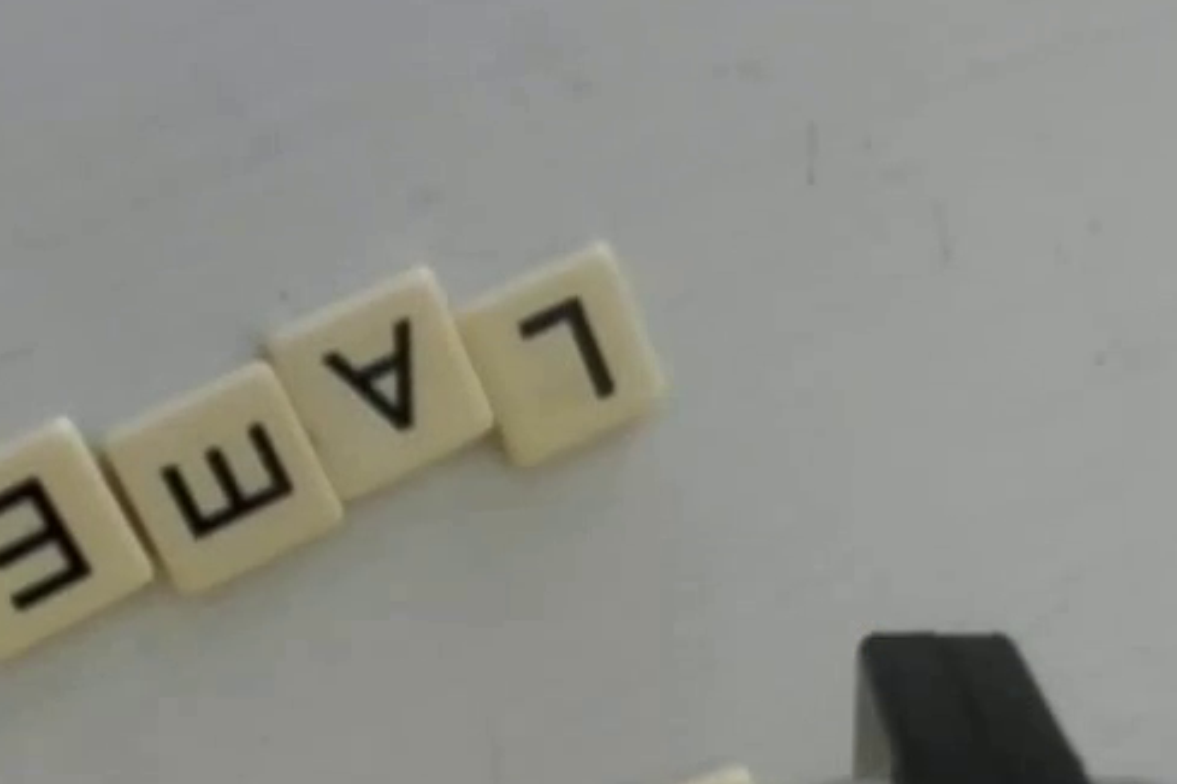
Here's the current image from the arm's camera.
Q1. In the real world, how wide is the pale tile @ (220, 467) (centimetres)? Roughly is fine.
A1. It measures about 2 cm.

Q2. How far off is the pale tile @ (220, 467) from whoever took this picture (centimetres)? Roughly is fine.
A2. Roughly 18 cm.

